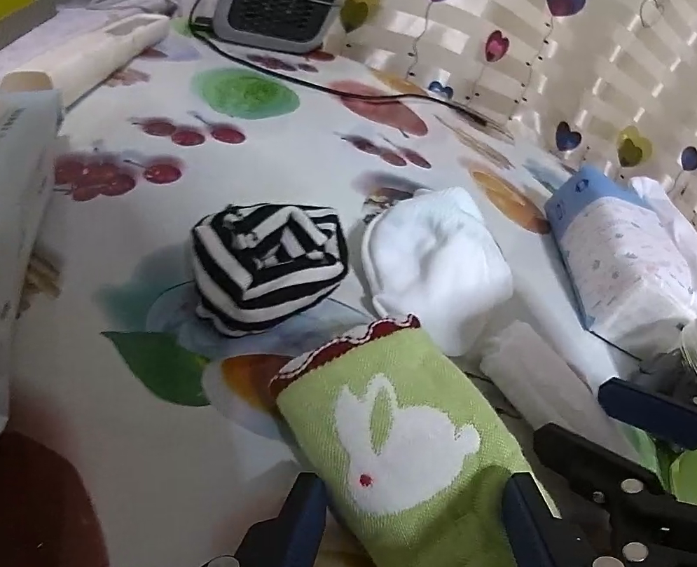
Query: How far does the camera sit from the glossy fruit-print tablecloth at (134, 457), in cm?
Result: Roughly 10.9 centimetres from the viewpoint.
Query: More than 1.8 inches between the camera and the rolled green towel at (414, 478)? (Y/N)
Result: Y
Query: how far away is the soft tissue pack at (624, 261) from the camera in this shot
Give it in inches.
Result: It's roughly 8.7 inches from the lens.
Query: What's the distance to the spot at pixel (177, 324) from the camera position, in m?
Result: Close to 0.146 metres.
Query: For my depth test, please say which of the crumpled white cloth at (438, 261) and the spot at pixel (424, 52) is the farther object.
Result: The more distant is the spot at pixel (424, 52).
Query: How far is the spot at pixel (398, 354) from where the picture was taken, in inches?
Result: Close to 5.1 inches.
